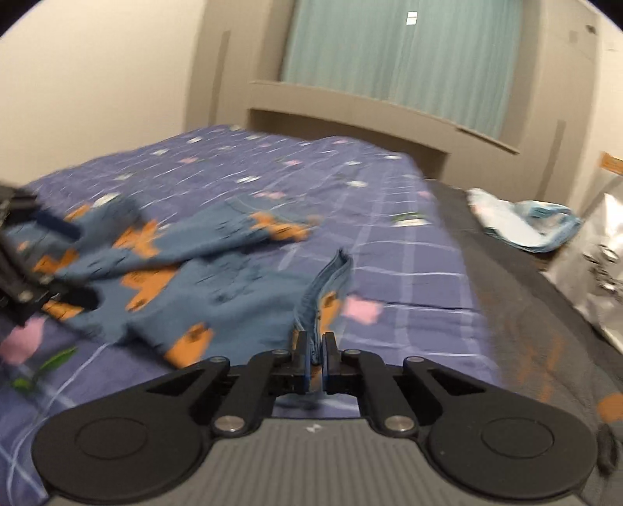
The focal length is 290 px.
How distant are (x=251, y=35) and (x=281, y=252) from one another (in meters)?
1.99

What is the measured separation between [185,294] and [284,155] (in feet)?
2.66

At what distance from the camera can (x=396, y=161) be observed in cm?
104.6

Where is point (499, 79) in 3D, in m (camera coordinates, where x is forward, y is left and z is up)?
(1.558, -1.439, 1.492)

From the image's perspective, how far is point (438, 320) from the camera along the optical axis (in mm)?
263

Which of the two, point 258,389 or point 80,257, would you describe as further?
point 80,257

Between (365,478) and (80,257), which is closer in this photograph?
(365,478)

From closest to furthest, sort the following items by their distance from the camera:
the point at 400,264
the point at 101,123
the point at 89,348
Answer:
the point at 89,348, the point at 400,264, the point at 101,123

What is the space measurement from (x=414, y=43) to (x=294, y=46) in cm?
95.3

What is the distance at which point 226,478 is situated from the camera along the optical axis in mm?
39

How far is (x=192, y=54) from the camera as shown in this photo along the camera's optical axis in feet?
5.15

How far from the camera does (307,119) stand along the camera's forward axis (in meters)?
1.81

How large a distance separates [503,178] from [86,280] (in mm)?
2072

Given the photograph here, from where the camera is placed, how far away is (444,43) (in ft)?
5.08

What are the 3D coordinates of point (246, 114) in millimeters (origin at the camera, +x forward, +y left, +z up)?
(1757, 484, 1068)

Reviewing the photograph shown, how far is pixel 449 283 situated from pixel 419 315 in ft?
0.23

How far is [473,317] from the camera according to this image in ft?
0.88

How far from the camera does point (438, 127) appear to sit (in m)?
1.53

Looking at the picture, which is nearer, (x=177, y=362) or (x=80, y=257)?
(x=177, y=362)

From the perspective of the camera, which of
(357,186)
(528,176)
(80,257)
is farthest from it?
(528,176)

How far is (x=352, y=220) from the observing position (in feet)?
1.48

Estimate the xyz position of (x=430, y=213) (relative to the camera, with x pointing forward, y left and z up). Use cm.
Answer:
(50.2, -21.2, 10.4)

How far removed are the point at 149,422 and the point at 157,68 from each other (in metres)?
2.15
